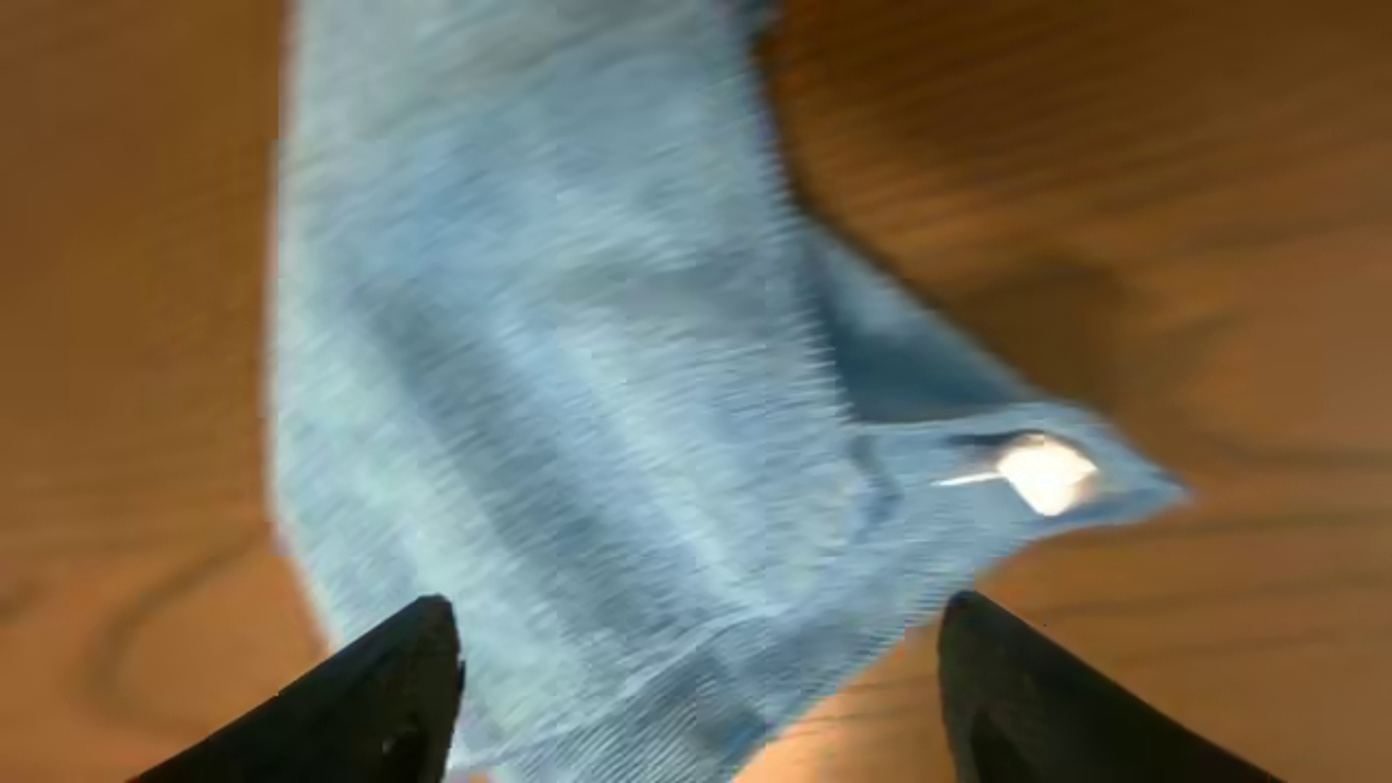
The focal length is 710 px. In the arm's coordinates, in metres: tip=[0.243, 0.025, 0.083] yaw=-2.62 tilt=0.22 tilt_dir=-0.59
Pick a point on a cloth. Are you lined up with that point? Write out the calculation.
Cloth: pixel (636, 416)
Where the gripper would land: (726, 435)
Gap right in the image ≈ -0.025 m
Gap up in the image ≈ 0.004 m
Image right, in the arm's axes = (cos(yaw), sin(yaw)) = (cos(-2.62), sin(-2.62)) = (-0.867, -0.498)
Image up, in the arm's axes = (-sin(yaw), cos(yaw)) = (0.498, -0.867)
Move = gap right × image right + gap up × image up = -0.025 × (-0.867, -0.498) + 0.004 × (0.498, -0.867) = (0.024, 0.009) m
Goal = tip + move = (0.243, 0.025) + (0.024, 0.009) = (0.267, 0.034) m
Distance to move = √(0.024² + 0.009²) = 0.026 m
Lined up (within 0.02 m)? 0.026 ≥ 0.02, so no
